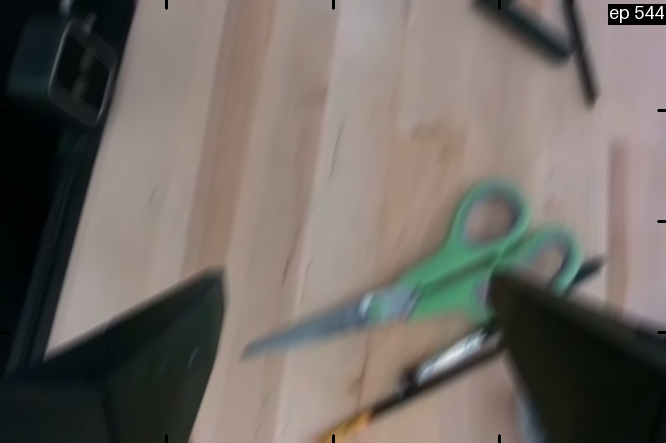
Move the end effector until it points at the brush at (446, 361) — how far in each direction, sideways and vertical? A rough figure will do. Right: 54 millimeters, down: 99 millimeters
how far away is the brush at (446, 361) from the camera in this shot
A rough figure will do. About 235 millimeters
